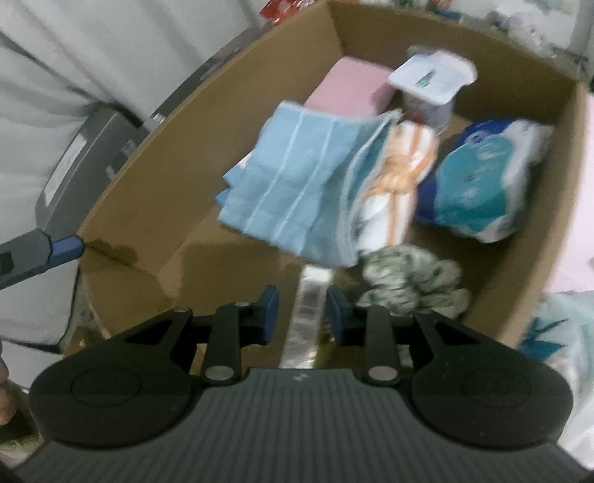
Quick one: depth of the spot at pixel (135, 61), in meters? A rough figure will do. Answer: Approximately 0.80 meters
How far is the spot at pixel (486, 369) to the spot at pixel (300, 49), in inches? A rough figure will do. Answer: Approximately 14 inches
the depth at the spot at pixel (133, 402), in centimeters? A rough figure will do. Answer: Approximately 4 centimeters
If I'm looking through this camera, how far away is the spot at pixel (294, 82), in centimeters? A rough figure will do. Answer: Approximately 31 centimeters
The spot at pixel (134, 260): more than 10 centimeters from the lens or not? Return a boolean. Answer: True
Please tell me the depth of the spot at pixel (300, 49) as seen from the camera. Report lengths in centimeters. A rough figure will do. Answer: Approximately 28 centimeters
